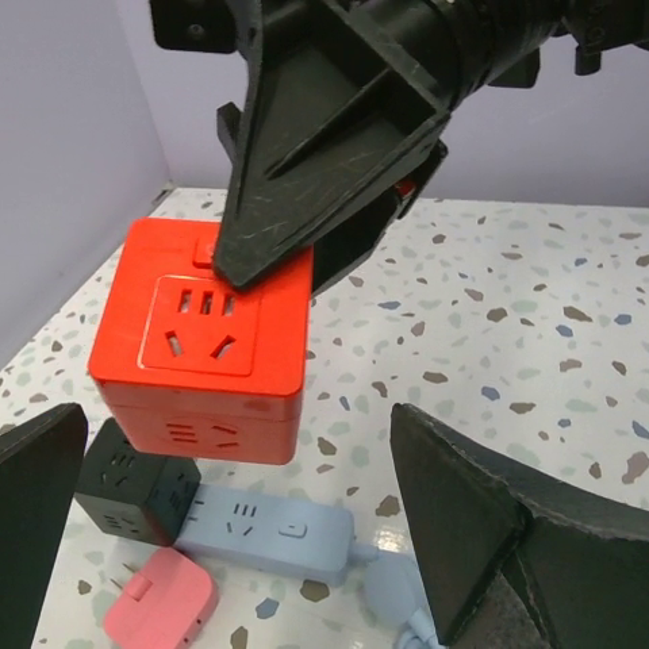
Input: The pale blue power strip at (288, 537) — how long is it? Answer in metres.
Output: close to 0.130 m
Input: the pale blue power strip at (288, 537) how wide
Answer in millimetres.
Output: It's about 48 mm across.
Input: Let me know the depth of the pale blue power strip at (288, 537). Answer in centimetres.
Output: 34.4 cm, roughly.
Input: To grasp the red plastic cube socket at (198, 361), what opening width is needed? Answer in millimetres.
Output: My estimate is 58 mm.
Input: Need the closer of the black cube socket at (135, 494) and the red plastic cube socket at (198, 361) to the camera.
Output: The closer one is the red plastic cube socket.
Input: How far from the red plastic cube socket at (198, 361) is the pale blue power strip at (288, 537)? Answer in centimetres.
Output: About 24.1 cm apart.
